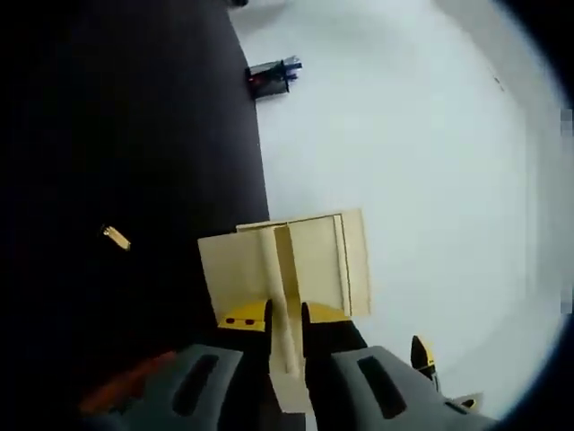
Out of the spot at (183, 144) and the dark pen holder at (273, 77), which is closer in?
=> The spot at (183, 144)
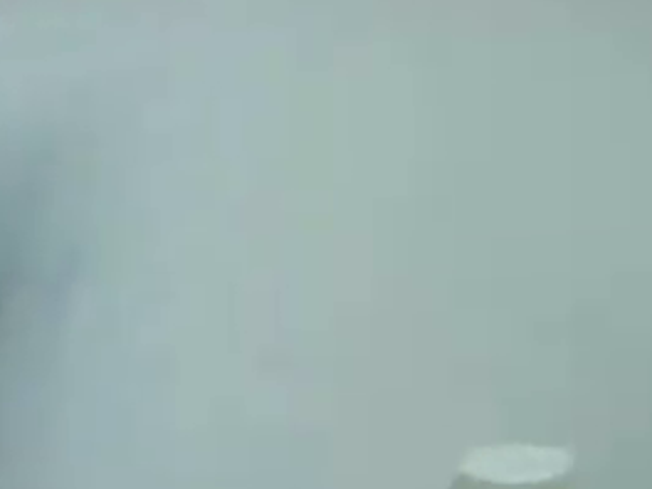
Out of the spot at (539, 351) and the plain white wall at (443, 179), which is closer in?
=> The spot at (539, 351)
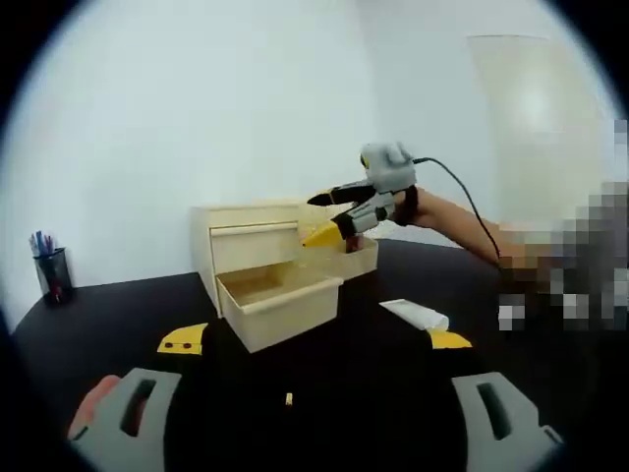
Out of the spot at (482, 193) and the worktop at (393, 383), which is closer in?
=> The worktop at (393, 383)
